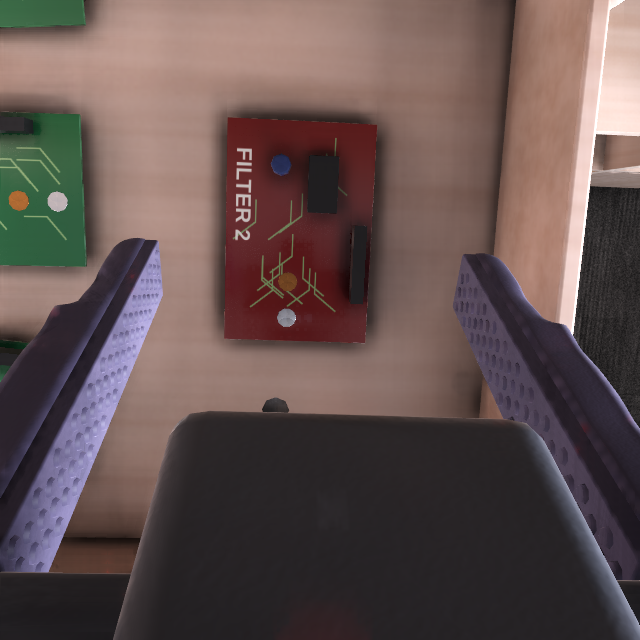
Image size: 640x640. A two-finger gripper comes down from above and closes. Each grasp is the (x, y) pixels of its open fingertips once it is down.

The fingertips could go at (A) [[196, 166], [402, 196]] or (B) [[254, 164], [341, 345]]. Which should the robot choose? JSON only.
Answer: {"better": "A", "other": "finger_hits_object"}

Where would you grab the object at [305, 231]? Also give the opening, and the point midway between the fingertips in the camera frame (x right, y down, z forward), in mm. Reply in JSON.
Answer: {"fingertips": [[201, 230], [396, 237]], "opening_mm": 82, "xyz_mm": [-8, -36, 258]}

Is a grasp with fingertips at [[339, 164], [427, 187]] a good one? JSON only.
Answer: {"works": false, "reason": "misses"}

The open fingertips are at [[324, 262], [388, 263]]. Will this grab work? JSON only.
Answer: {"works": true}

